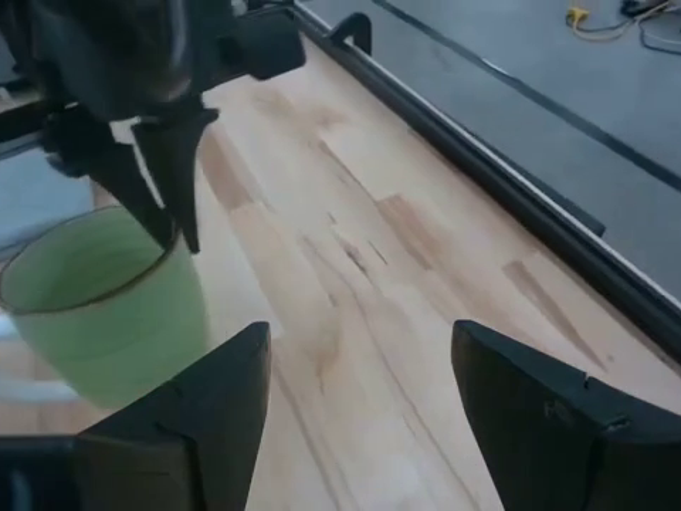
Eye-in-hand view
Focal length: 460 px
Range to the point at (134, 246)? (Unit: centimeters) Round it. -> I'd estimate 25 cm.
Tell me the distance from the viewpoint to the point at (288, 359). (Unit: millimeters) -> Approximately 326 mm.
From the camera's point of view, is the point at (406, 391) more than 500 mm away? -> no
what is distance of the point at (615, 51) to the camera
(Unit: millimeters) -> 2472 mm or so.
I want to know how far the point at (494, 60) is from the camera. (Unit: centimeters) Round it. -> Its depth is about 246 cm.
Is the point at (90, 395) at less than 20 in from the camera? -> yes
